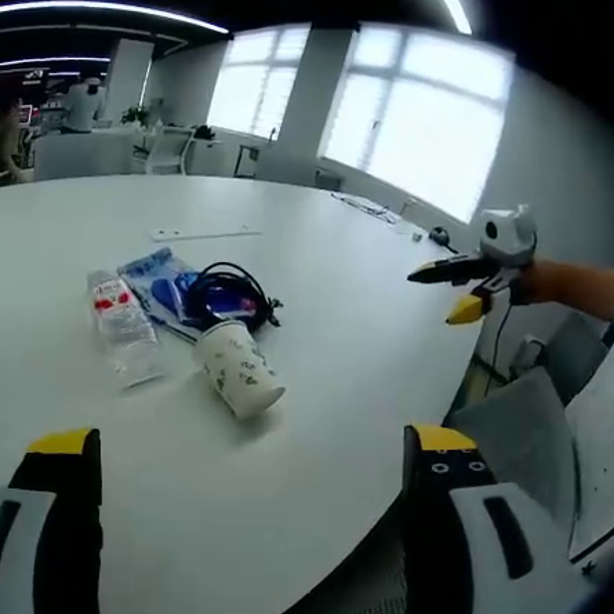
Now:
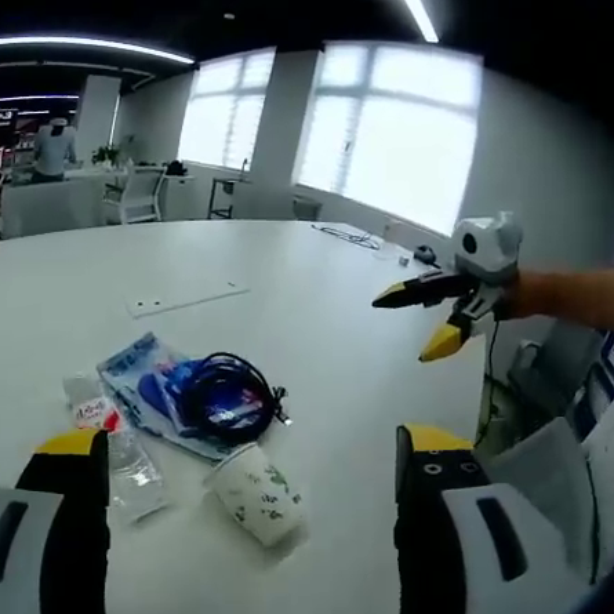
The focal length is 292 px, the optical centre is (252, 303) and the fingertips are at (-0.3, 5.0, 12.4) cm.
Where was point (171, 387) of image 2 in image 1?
[180, 283]
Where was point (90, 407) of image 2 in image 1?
[108, 286]
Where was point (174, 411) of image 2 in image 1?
[179, 304]
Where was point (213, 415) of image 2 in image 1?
[212, 311]
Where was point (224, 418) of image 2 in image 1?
[221, 315]
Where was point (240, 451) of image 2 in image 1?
[227, 324]
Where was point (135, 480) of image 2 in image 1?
[138, 346]
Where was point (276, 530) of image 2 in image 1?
[250, 398]
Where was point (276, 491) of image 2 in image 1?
[255, 361]
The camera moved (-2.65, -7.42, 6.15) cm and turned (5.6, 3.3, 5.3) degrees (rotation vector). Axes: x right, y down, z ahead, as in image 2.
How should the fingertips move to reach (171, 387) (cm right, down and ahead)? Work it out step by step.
In image 1: (180, 283)
Lens distortion: too large to triangulate
Depth by eye ~ 30.9 cm
Right of the camera ~ -9.1 cm
Down from the camera ~ 9.3 cm
Offset = (right, down, depth) - fingertips = (-9.1, 9.3, 30.9) - (-0.3, 5.0, 12.4) = (-8.8, 4.3, 18.5) cm
Between the fingers? no
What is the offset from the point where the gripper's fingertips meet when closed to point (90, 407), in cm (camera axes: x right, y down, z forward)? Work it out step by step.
In image 1: (108, 286)
Lens distortion: too large to triangulate
Depth by eye ~ 23.7 cm
Right of the camera ~ -15.6 cm
Down from the camera ~ 10.0 cm
Offset = (right, down, depth) - fingertips = (-15.6, 10.0, 23.7) - (-0.3, 5.0, 12.4) = (-15.3, 5.0, 11.3) cm
Between the fingers? no
